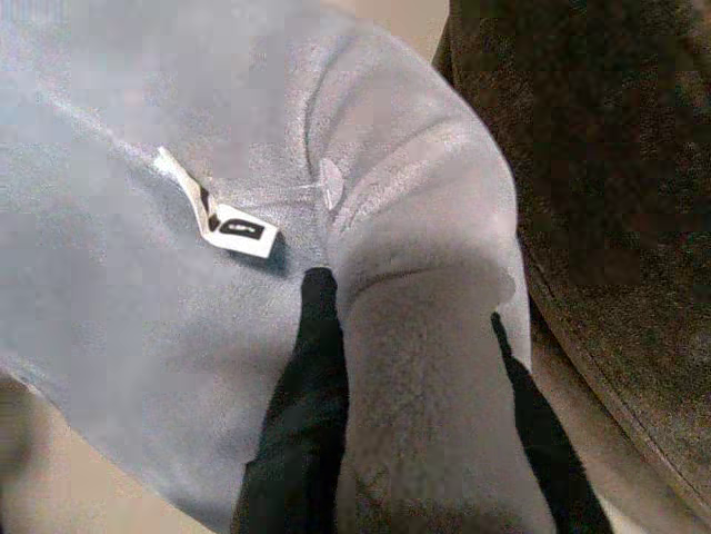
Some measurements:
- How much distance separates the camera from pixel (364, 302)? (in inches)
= 2.5
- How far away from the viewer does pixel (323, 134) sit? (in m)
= 0.095
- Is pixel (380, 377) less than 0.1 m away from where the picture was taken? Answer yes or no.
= Yes
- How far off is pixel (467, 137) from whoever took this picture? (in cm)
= 8.5
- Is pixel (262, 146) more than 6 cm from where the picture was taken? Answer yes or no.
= Yes
